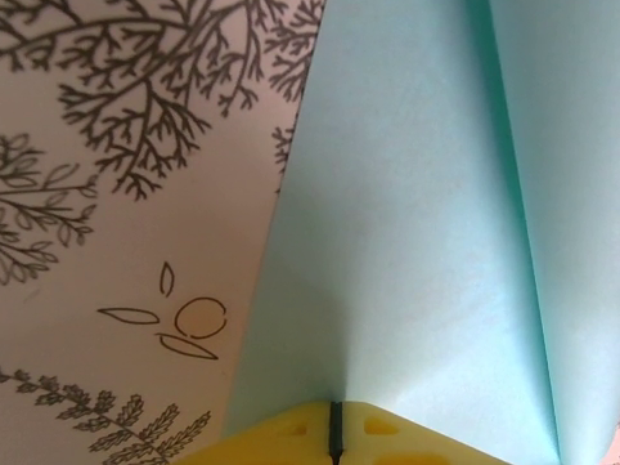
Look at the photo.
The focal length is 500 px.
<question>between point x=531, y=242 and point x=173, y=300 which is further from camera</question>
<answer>Point x=531, y=242.</answer>
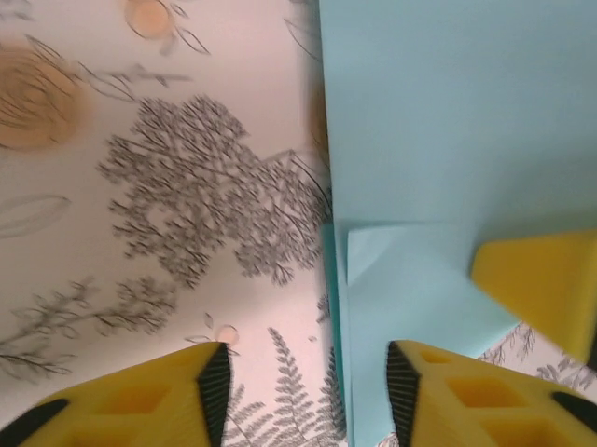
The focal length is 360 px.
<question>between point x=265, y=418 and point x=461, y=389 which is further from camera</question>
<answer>Point x=265, y=418.</answer>
